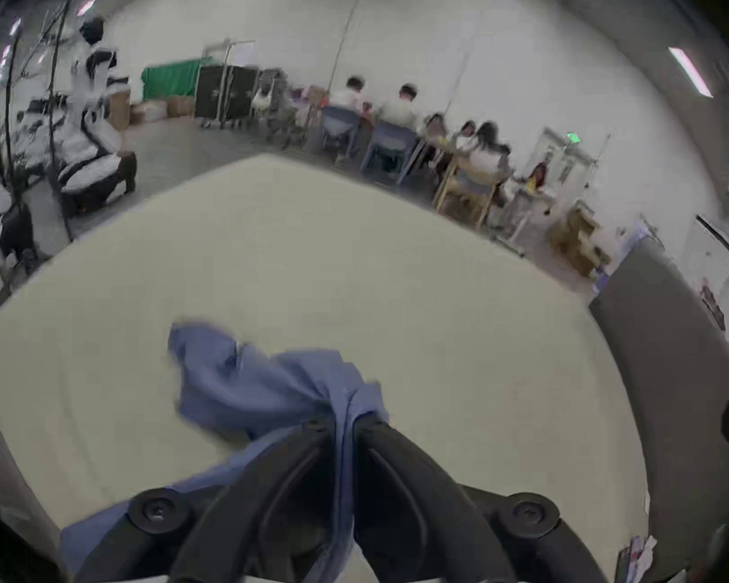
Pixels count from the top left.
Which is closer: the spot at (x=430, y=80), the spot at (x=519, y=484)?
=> The spot at (x=519, y=484).
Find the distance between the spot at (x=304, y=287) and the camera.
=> 53.8cm.
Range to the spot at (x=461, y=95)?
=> 408.9cm.
